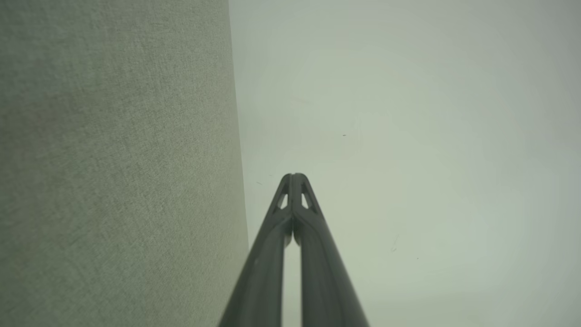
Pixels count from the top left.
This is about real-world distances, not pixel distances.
<question>Give me the direct distance from pixel x=115, y=29 to pixel x=128, y=286.</question>
<answer>Around 15.1 cm, point to point.</answer>
<question>which one closer to camera, pixel x=128, y=286 or pixel x=110, y=82?</question>
<answer>Pixel x=110, y=82 sits closer.</answer>
<question>How far back from the lens is pixel x=115, y=29?</question>
<answer>10.9 cm or so.</answer>
<question>Which is nearer to the camera, would you say: pixel x=461, y=38 or pixel x=373, y=217?</question>
<answer>Pixel x=461, y=38 is nearer.</answer>
<question>Does pixel x=405, y=117 appear deeper in the image than pixel x=338, y=197? True or false?</question>
<answer>false</answer>
<question>Between pixel x=338, y=197 and pixel x=110, y=82, how far is it?</question>
<answer>approx 58.3 cm</answer>
